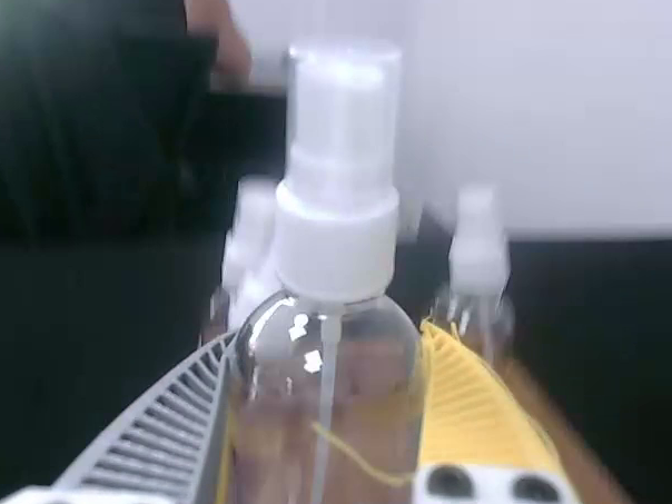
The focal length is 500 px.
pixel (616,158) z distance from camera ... 868 millimeters
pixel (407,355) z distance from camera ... 108 millimeters
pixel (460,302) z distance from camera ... 215 millimeters
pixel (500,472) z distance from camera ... 78 millimeters
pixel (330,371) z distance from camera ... 101 millimeters
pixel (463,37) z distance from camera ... 1159 millimeters
